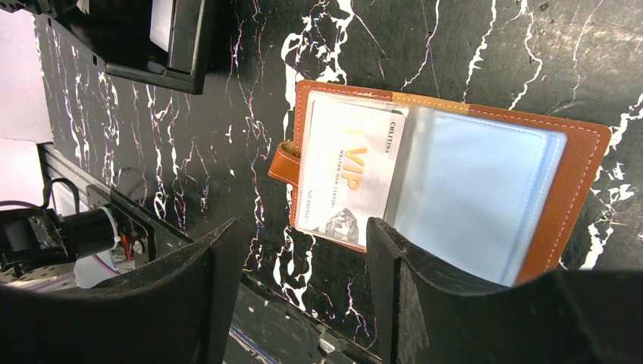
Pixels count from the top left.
The white VIP card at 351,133 sits 6.8 cm from the gripper's fingertips.
In the photo, the card holder at 497,167 is found to the right of the gripper.
The card holder at 497,167 has a depth from the camera of 16.1 cm.
